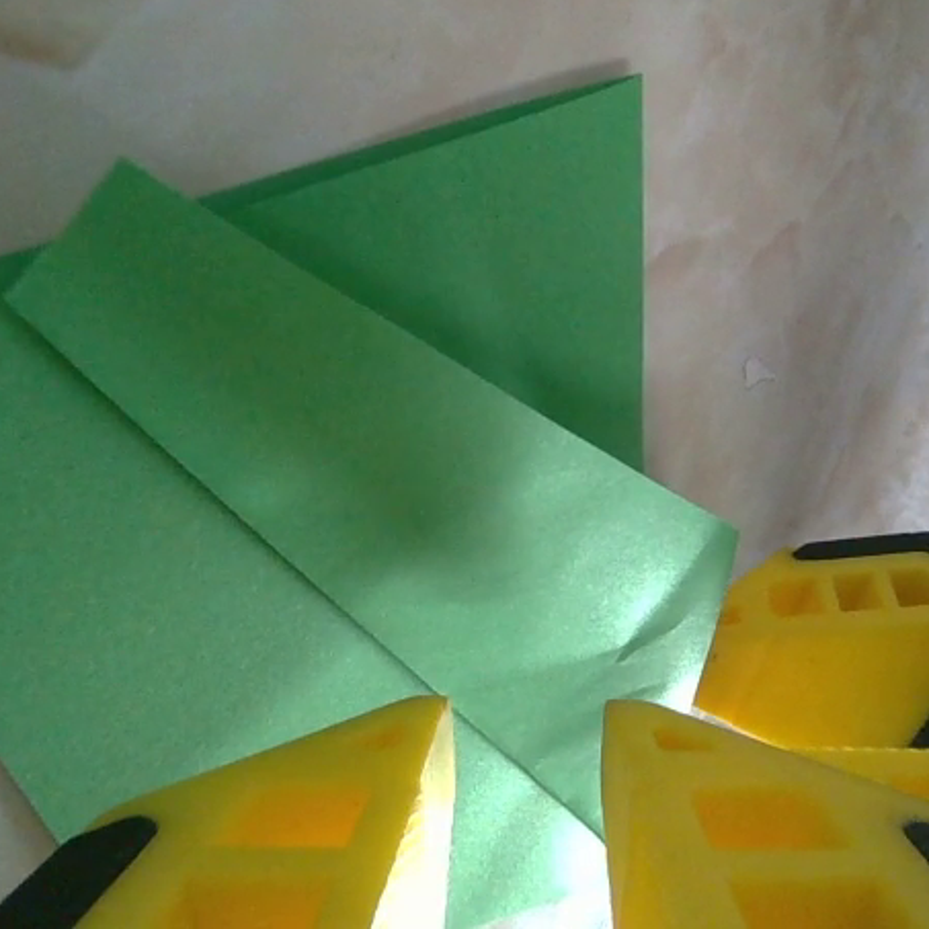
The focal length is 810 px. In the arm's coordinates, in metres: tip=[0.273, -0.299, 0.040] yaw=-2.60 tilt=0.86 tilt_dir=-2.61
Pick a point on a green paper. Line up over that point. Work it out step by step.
Green paper: at (546, 585)
Spot straight below the gripper: (388, 644)
Offset right in the picture ≈ 0.023 m
Offset up in the picture ≈ 0.001 m
Picture right, in the arm's axes = (cos(yaw), sin(yaw)) = (cos(-2.60), sin(-2.60)) = (-0.857, -0.516)
Picture up, in the arm's axes = (-sin(yaw), cos(yaw)) = (0.516, -0.857)
Move = offset right × picture right + offset up × picture up = 0.023 × (-0.857, -0.516) + 0.001 × (0.516, -0.857) = (-0.019, -0.013) m
Goal = tip + move = (0.273, -0.299) + (-0.019, -0.013) = (0.254, -0.312) m
Length of the move = √((-0.019)² + (-0.013)²) = 0.023 m
Already lined up (within 0.02 m)? 0.023 ≥ 0.02, so no
